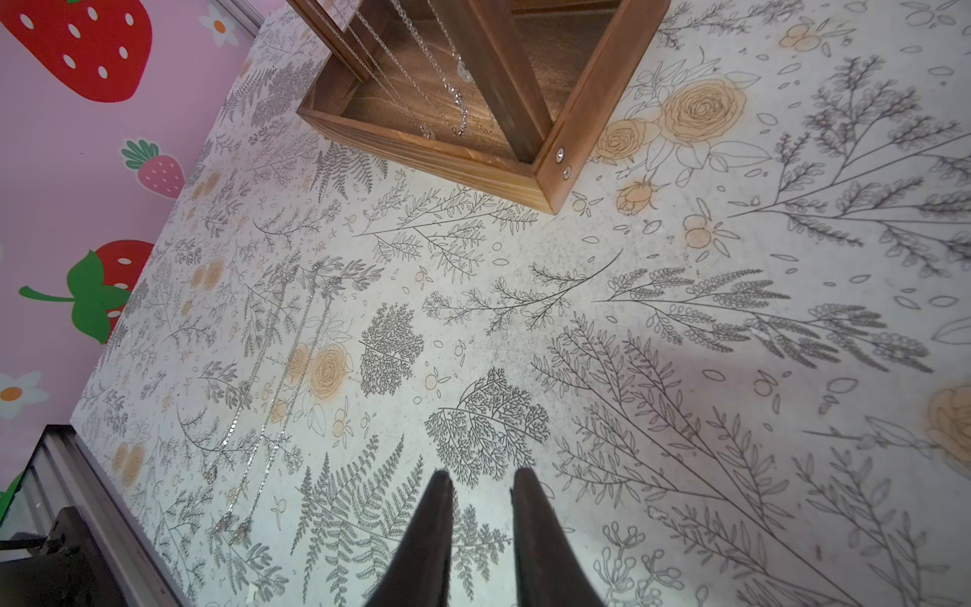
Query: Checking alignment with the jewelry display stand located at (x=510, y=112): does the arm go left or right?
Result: Measured against the claw, the jewelry display stand located at (x=510, y=112) lies right.
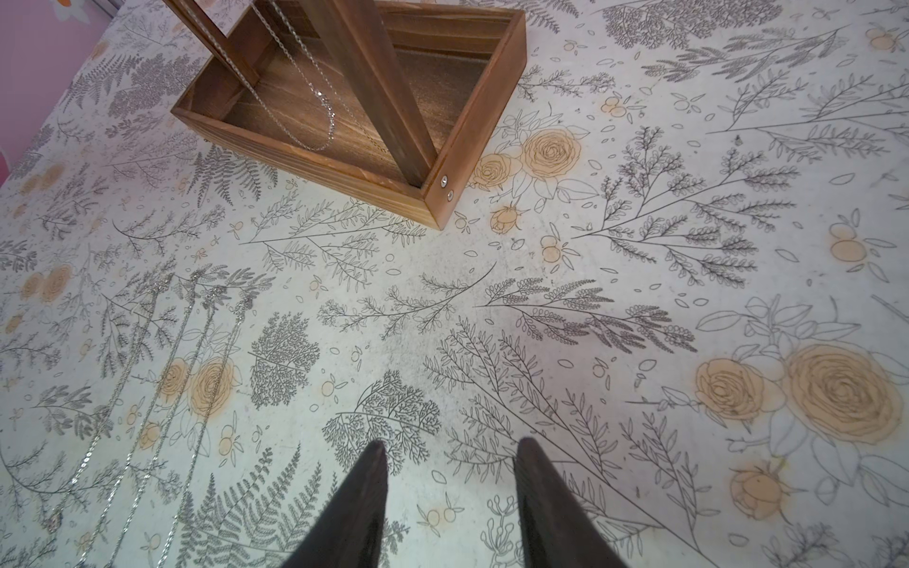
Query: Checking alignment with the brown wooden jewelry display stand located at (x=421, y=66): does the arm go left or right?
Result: Measured against the claw, the brown wooden jewelry display stand located at (x=421, y=66) lies left.
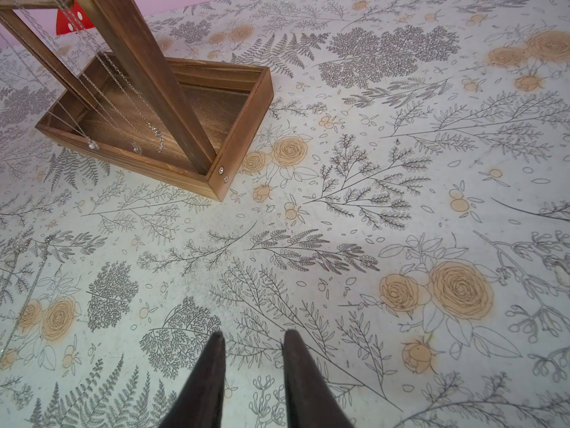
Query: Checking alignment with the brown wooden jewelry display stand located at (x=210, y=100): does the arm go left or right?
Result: Measured against the claw, the brown wooden jewelry display stand located at (x=210, y=100) lies left.
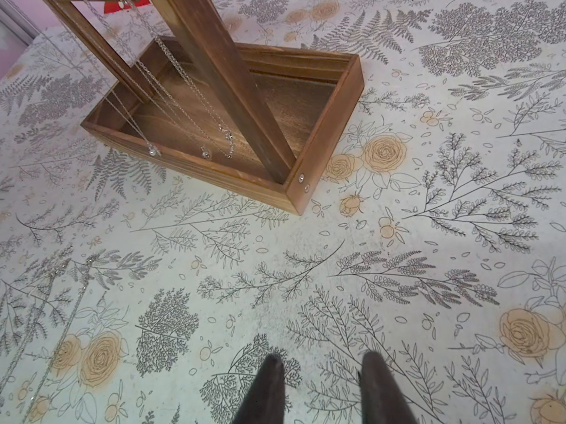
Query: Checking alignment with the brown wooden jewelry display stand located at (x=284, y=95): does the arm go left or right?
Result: Measured against the claw, the brown wooden jewelry display stand located at (x=284, y=95) lies left.
